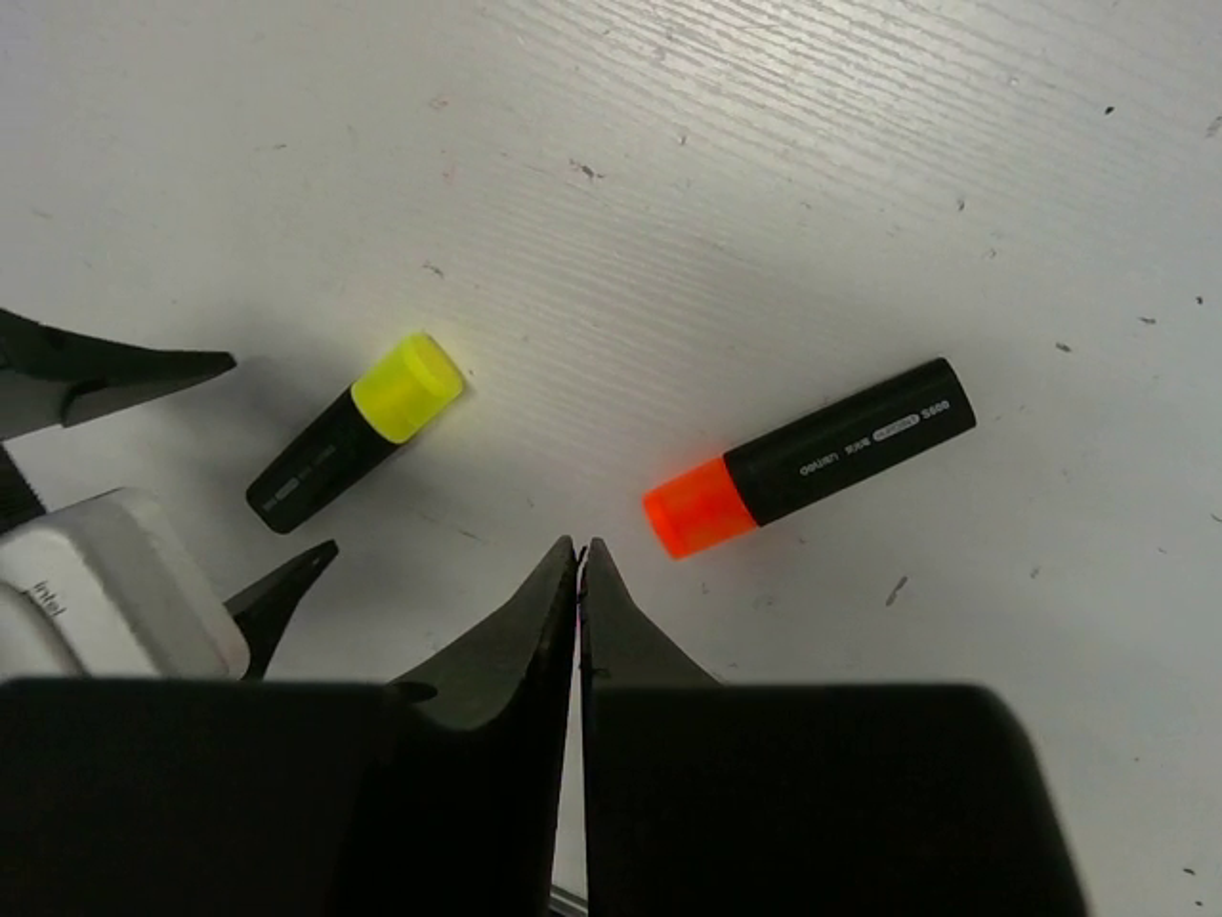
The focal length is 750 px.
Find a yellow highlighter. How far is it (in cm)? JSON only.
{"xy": [388, 405], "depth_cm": 25.6}
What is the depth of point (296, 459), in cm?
27.7
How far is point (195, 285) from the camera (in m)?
0.275
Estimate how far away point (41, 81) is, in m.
0.260
